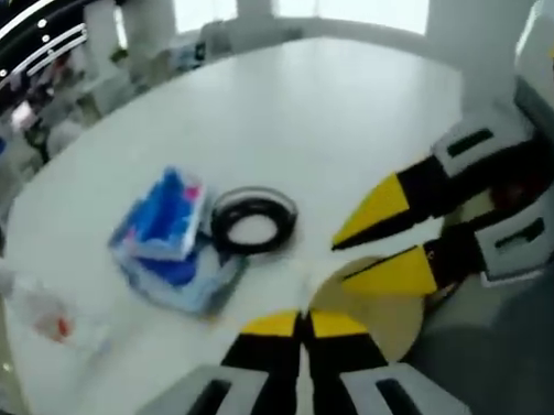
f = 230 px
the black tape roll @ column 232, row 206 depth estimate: 31.5 centimetres
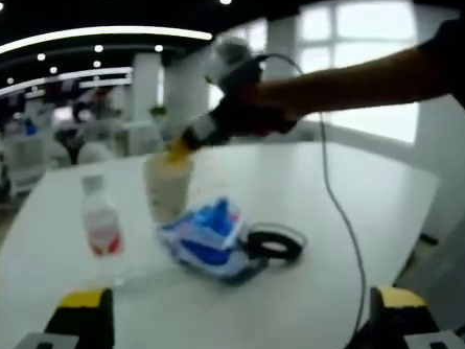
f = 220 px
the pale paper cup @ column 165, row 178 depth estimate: 26.7 centimetres
